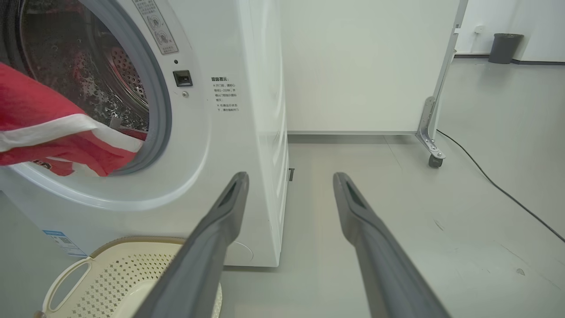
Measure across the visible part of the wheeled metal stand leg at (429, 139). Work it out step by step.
True size ≈ 25.2 cm
Edge pixels: (424, 107), (434, 167)
Size in pixels = sqrt((434 - 424)^2 + (167 - 107)^2) = 61 px
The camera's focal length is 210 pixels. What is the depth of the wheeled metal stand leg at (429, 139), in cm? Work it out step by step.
Distance from the camera = focal length * true size / size in pixels = 210 * 25.2 / 61 = 86.8 cm
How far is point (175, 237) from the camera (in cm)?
47.1
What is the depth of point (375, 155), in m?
0.942
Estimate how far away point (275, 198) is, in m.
0.480
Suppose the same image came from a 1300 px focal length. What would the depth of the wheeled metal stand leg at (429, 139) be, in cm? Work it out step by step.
Distance from the camera = focal length * true size / size in pixels = 1300 * 25.2 / 61 = 537.0 cm
